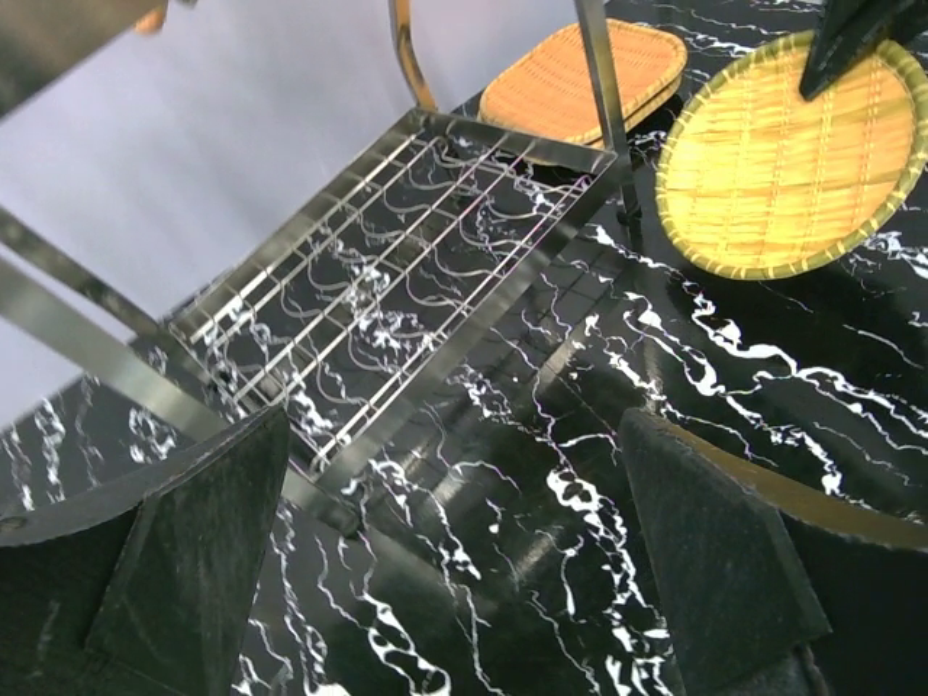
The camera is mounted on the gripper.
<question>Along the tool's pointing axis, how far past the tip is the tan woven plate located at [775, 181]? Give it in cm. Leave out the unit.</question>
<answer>28.1</answer>
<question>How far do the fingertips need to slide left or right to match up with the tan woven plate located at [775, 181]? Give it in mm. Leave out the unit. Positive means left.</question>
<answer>-226</answer>
